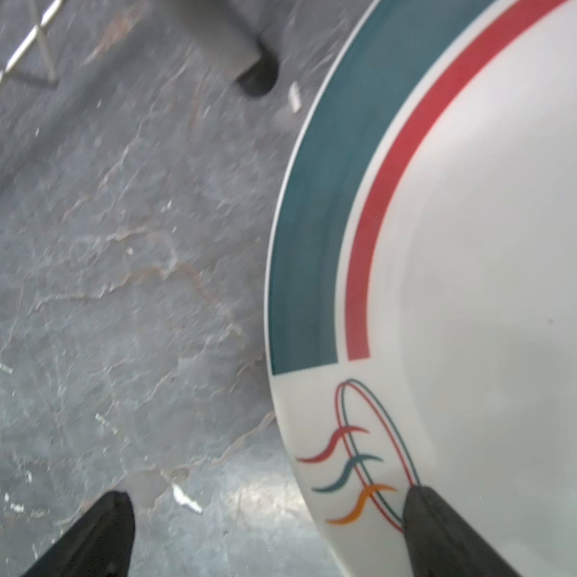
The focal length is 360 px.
(1) My fingers vs the round green-rimmed plate @ (530, 295): how far apart, left to right? Report lengths in inches.
Solution: right 3 in
(2) If I'm looking through this camera, how far away is the round green-rimmed plate @ (530, 295)? Report lengths in inches.
Solution: 4 in
